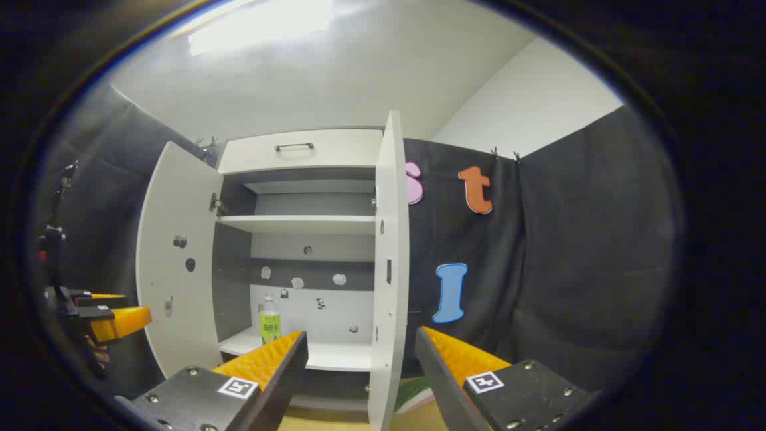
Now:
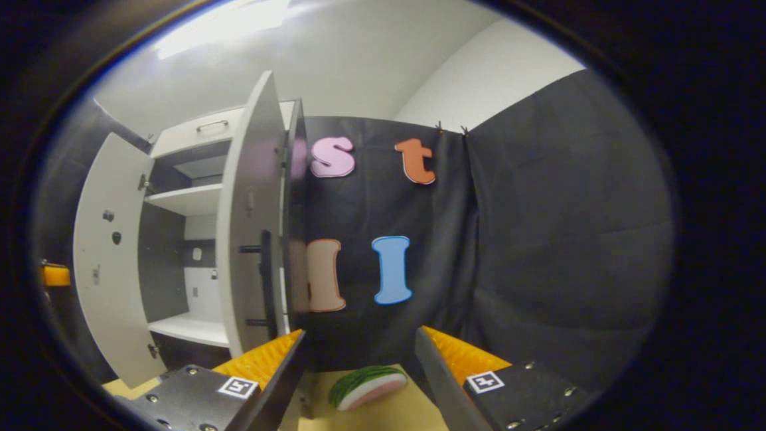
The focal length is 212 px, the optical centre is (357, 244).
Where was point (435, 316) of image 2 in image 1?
[480, 334]
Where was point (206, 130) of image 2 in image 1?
[288, 151]
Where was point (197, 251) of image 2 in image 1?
[266, 270]
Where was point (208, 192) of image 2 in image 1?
[296, 221]
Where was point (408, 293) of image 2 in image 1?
[460, 314]
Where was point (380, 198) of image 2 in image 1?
[445, 227]
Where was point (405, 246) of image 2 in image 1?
[464, 273]
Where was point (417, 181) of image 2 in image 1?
[477, 211]
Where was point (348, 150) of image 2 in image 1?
[417, 176]
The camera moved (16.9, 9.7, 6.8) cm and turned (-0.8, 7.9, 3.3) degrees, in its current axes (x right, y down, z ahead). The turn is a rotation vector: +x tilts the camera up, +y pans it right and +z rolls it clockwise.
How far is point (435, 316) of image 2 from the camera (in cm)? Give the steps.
Same point in image 1: (480, 334)
Lens distortion: too large to triangulate
Depth ≈ 87.7 cm
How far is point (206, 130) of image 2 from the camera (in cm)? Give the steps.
Same point in image 1: (288, 151)
Lens distortion: too large to triangulate
Depth ≈ 43.4 cm
